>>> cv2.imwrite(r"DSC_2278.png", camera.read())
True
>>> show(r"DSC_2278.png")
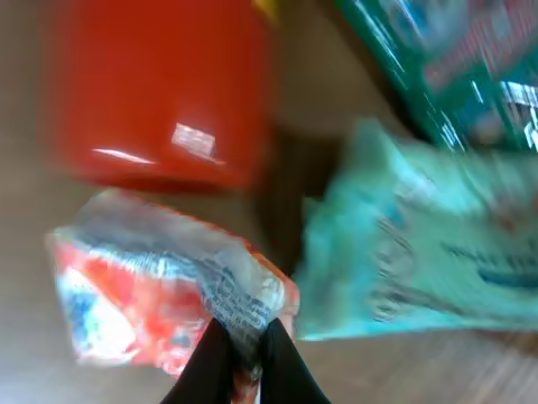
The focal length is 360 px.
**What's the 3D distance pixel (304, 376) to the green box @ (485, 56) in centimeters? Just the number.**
12.3

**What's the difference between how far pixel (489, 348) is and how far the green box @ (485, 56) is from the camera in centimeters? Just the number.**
3.6

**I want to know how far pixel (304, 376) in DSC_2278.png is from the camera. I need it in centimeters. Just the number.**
6.4

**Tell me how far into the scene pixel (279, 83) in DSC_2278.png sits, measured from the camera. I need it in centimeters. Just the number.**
14.9

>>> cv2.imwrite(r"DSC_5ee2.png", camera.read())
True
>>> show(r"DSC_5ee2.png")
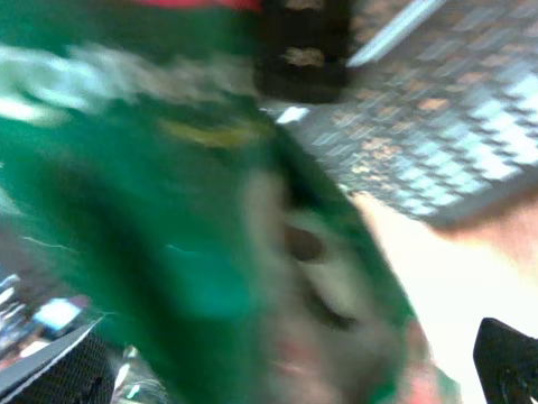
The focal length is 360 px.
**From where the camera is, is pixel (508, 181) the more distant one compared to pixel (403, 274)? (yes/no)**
No

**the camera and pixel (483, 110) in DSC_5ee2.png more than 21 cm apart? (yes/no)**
Yes

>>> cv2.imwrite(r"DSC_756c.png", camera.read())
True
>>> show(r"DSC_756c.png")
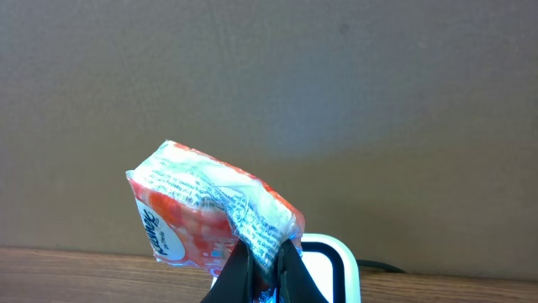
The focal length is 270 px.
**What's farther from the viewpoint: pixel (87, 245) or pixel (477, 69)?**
pixel (87, 245)

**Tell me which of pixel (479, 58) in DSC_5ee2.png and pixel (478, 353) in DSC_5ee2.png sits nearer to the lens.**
pixel (478, 353) in DSC_5ee2.png

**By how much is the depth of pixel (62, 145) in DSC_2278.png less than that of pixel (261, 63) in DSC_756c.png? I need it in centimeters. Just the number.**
4.1

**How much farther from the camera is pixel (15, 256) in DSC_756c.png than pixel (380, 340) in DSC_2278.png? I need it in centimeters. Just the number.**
23.1

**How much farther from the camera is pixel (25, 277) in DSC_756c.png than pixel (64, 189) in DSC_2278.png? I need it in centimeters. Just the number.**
20.6

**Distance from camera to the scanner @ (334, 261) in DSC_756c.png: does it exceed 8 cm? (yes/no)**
Yes

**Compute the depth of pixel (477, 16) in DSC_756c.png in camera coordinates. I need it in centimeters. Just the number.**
13.6

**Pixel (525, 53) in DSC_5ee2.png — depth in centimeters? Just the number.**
30.2

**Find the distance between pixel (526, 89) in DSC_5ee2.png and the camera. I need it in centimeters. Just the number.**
32.6

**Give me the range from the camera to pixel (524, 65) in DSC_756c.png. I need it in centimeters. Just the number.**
14.1

